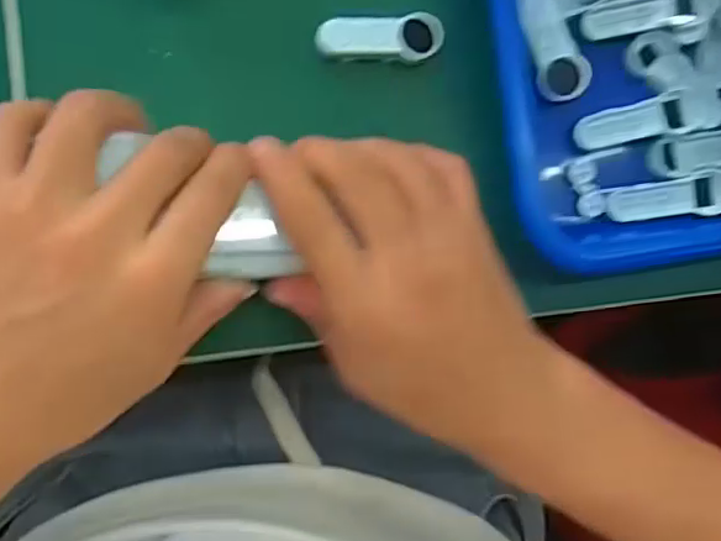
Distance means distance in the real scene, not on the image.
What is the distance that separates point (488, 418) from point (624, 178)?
0.414 ft

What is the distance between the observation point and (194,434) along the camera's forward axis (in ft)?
1.183

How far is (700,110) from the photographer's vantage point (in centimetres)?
31.6

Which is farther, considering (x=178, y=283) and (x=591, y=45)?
(x=591, y=45)

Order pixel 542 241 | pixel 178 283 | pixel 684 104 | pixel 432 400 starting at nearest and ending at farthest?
pixel 178 283 < pixel 432 400 < pixel 542 241 < pixel 684 104

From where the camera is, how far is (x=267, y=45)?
0.994ft

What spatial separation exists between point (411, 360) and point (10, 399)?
130 millimetres

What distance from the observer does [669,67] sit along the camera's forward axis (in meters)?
0.316

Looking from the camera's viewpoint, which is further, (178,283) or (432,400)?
(432,400)

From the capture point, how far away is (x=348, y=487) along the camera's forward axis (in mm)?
348

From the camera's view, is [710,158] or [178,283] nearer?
[178,283]

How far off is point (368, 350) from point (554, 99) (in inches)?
5.43

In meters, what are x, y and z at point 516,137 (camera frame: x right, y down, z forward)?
(0.061, -0.053, 0.285)

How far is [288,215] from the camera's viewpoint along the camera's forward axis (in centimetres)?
24.8

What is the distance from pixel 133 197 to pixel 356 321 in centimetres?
8.7

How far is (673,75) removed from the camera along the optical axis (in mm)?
316

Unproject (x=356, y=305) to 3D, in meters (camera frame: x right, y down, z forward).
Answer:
(-0.002, 0.012, 0.246)

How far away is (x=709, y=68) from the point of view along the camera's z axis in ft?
1.033

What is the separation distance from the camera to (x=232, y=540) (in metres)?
0.315

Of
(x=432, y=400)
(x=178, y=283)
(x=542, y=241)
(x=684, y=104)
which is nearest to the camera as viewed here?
(x=178, y=283)

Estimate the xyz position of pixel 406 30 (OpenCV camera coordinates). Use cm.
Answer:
(1.9, -9.9, 29.3)

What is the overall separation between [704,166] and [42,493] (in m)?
0.354

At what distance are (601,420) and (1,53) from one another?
267 mm
